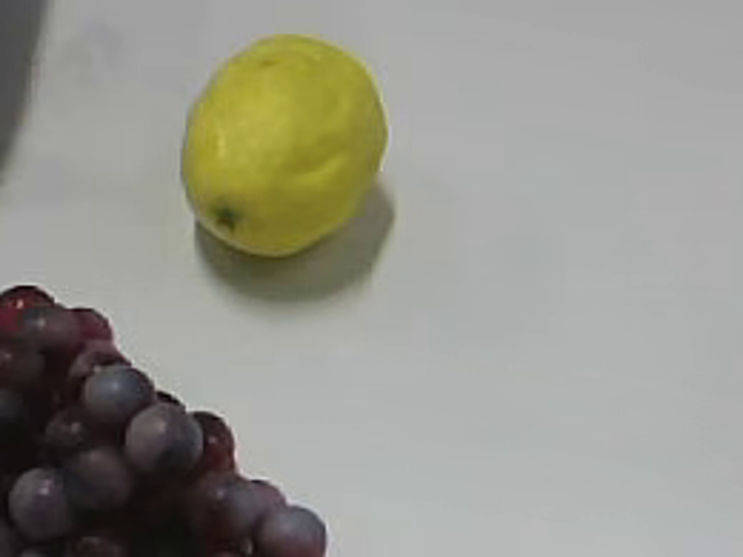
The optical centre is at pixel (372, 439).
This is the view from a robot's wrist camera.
### Using a camera-centered coordinate system with x right, y down, z forward, where is the lemon, in cm?
[-2.5, -8.3, 40.0]

